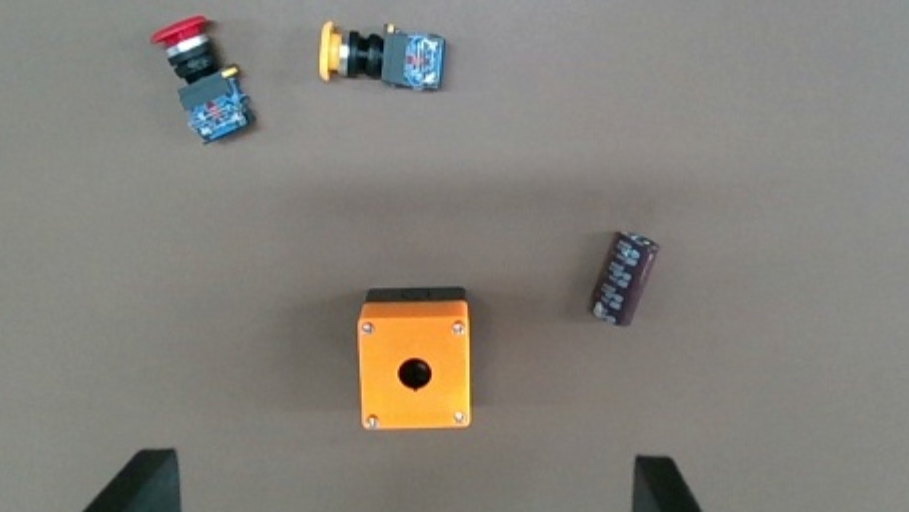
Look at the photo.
Question: is the orange box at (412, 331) left of the jaws
(Y/N)
Answer: Y

Question: Would the hand remain short of the orange box following a 20 centimeters forward move along its axis? (Y/N)
Answer: Y

